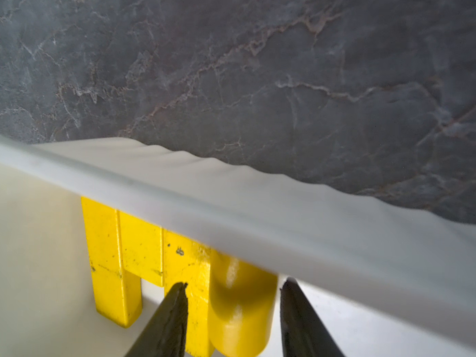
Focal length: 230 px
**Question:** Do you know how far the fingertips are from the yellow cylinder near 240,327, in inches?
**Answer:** about 0.4 in

